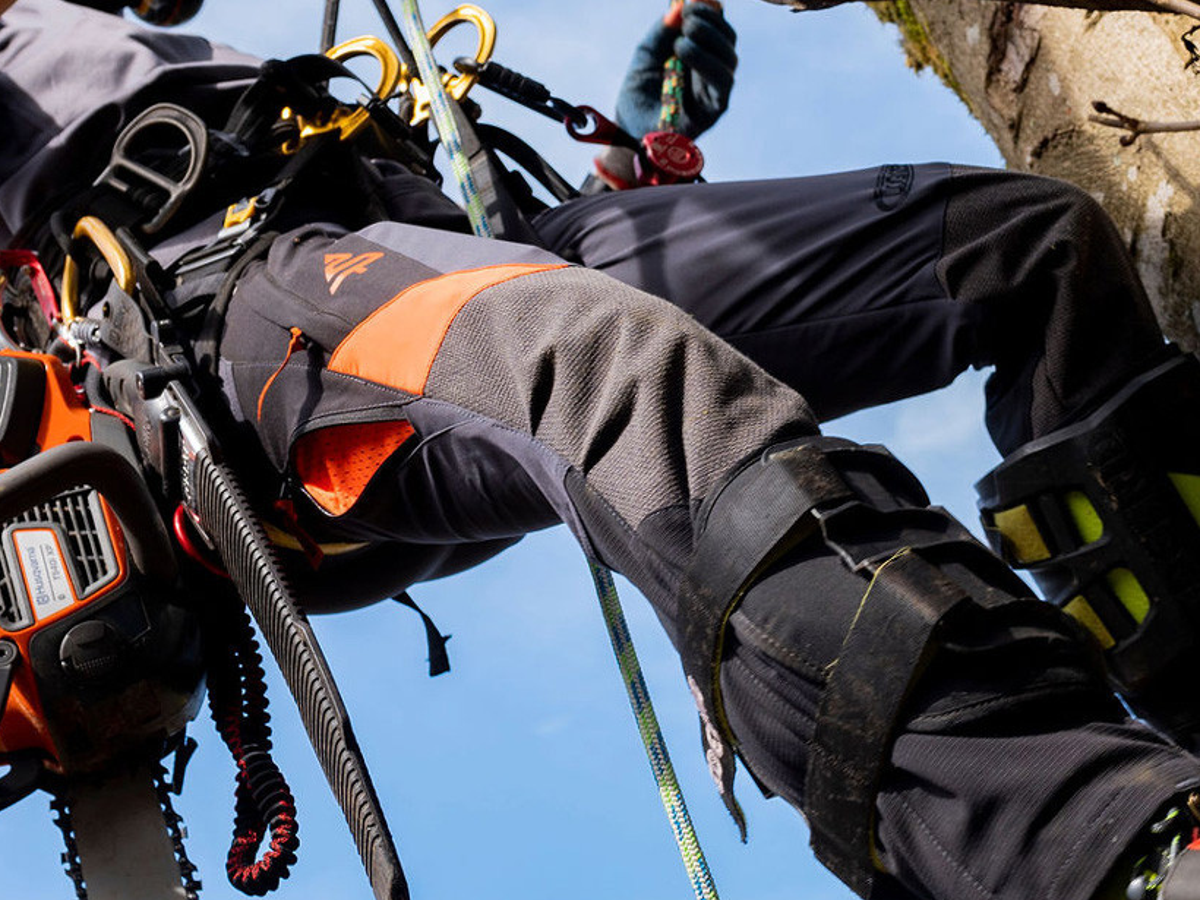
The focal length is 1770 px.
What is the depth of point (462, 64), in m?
3.131
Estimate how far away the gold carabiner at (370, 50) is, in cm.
309.2
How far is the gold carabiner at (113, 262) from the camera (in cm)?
251.8
